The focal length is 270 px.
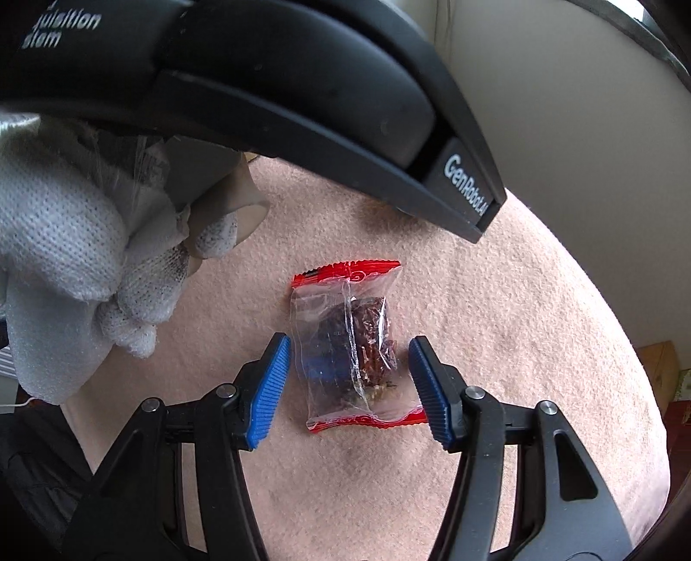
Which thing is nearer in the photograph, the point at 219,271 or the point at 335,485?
the point at 335,485

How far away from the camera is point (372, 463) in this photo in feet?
0.331

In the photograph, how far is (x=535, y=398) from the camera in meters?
0.100

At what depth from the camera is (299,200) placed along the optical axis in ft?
0.491

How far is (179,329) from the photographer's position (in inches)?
5.15

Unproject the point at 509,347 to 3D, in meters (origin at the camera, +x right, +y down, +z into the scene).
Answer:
(0.081, 0.037, 0.111)

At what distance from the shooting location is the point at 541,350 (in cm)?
10.7

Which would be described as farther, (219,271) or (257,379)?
(219,271)

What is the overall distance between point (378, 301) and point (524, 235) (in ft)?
0.312

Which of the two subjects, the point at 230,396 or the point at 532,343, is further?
the point at 532,343

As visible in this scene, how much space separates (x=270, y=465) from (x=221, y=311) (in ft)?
0.284

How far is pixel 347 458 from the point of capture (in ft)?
0.338

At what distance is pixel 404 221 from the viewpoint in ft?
0.453

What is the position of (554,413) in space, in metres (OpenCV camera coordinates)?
(0.067, 0.046, 0.058)

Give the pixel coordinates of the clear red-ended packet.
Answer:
[348, 345]

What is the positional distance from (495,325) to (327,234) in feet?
0.324

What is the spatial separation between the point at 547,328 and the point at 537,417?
0.070 meters

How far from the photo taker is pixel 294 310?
123 millimetres
